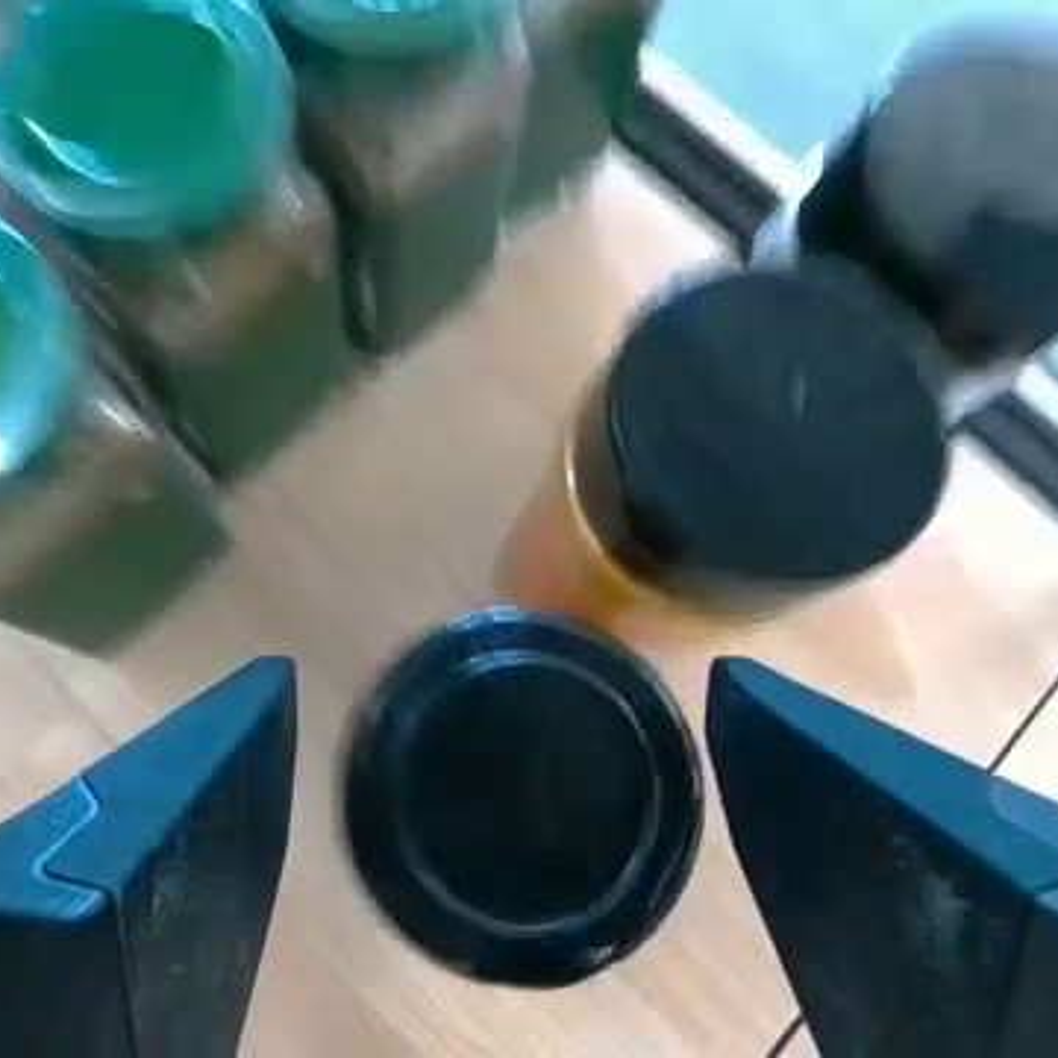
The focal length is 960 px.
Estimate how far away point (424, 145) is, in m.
0.16
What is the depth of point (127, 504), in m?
0.15
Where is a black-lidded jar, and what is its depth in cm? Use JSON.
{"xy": [524, 792], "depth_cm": 11.2}
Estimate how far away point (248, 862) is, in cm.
8.5
